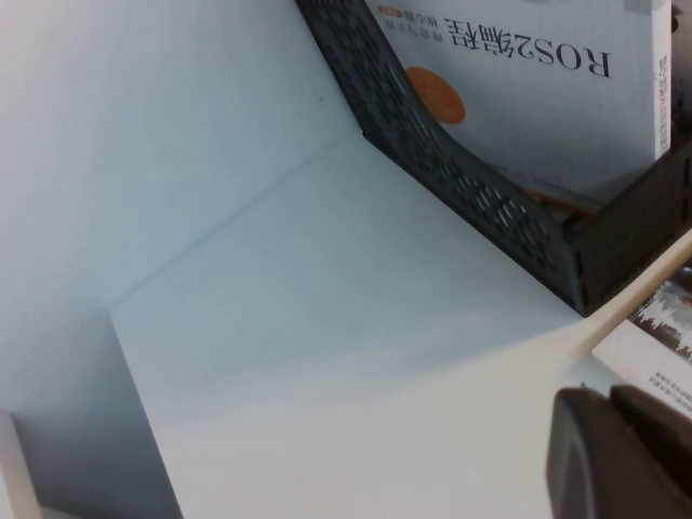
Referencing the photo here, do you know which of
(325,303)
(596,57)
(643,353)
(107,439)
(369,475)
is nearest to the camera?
(596,57)

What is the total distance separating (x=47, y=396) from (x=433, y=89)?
477 millimetres

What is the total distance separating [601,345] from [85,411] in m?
0.535

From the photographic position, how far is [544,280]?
462 mm

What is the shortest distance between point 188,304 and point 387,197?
0.213 metres

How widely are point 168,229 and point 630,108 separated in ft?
1.377

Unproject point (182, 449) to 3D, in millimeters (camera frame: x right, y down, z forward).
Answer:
(-131, 148, 535)

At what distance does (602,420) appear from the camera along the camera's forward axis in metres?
0.097

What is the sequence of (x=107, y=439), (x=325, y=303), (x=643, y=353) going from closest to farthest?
(x=643, y=353) < (x=325, y=303) < (x=107, y=439)

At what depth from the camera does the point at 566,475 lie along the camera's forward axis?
0.339ft

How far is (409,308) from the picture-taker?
51.8 centimetres

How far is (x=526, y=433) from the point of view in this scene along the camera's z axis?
16.90 inches

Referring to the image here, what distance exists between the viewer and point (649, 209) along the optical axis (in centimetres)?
36.7

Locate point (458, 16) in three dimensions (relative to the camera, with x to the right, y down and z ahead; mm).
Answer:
(68, -147, 384)

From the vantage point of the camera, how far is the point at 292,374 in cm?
53.0

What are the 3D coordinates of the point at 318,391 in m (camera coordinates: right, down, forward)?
(-0.019, 0.097, 0.511)

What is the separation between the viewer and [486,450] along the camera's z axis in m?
0.434

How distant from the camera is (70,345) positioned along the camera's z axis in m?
0.633

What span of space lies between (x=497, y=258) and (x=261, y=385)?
0.709 feet

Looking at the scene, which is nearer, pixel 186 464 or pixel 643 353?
pixel 643 353

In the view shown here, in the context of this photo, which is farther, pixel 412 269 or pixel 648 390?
pixel 412 269

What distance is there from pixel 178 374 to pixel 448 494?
0.873 feet

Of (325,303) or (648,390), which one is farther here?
(325,303)
